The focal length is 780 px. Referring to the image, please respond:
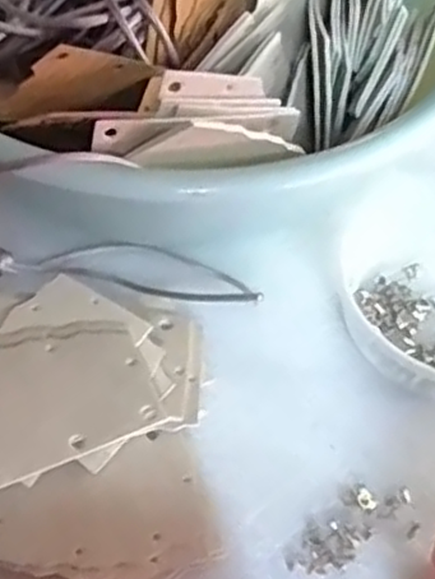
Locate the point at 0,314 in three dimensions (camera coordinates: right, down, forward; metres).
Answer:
(-0.096, 0.011, 0.336)

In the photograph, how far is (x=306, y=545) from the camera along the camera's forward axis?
31.0 cm

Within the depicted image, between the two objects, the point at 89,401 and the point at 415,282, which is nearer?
the point at 89,401

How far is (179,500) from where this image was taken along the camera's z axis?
30.9 cm

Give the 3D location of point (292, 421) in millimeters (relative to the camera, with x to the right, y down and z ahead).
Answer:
(33, 58, 346)

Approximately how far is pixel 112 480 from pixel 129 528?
0.066 feet

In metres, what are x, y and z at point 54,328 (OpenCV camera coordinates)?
(-0.071, 0.017, 0.330)

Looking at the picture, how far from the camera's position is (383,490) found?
0.330 metres

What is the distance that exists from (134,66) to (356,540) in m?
0.213

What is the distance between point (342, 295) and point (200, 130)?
0.125m

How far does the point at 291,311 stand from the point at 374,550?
0.115 metres

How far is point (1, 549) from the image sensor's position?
0.289 metres

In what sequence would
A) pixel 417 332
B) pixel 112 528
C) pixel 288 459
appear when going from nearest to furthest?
pixel 112 528, pixel 288 459, pixel 417 332

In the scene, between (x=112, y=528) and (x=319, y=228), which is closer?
(x=112, y=528)

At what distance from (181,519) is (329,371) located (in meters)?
0.102

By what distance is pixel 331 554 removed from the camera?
12.22 inches

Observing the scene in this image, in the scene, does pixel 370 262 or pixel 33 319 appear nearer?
pixel 33 319

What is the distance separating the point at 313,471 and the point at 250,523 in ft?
0.122

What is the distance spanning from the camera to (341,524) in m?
0.317

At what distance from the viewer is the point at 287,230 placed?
0.387 metres

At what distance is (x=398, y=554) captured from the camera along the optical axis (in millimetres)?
314

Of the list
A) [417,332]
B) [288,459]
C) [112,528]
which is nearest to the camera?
[112,528]

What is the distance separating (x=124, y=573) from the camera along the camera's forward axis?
291 millimetres
